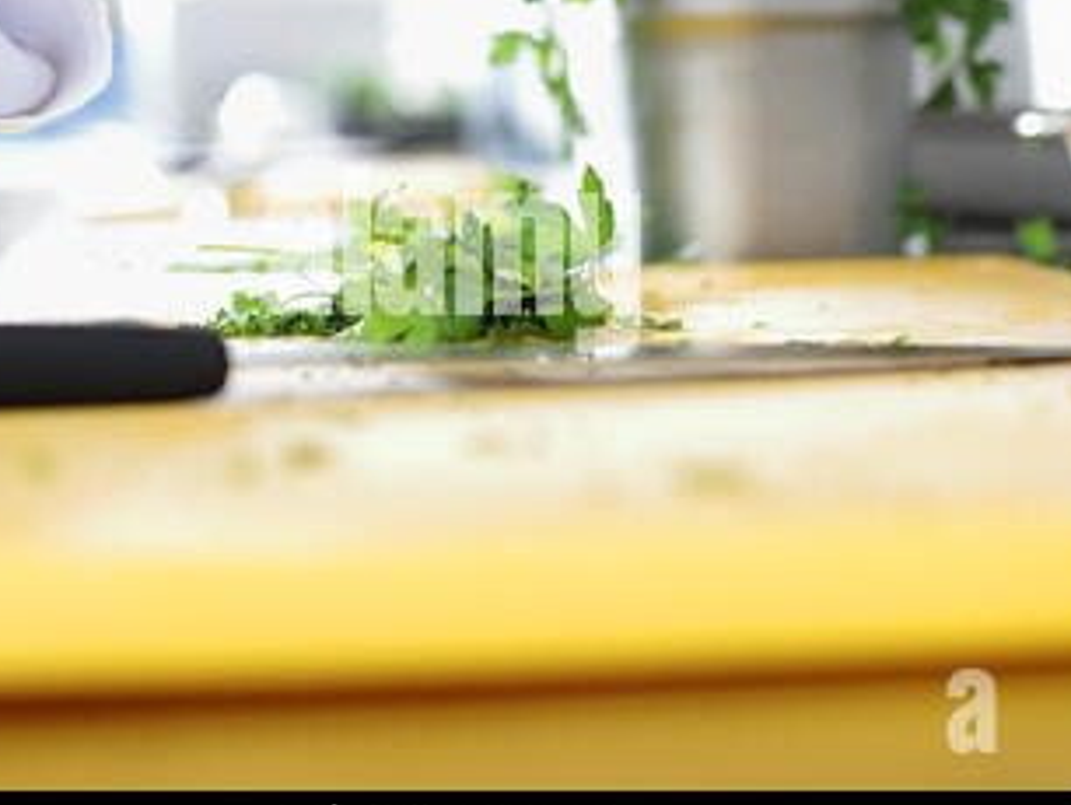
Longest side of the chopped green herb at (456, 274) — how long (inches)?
4.5 in
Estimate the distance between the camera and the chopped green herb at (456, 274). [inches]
28.1 in
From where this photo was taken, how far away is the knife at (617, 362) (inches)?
25.8 in
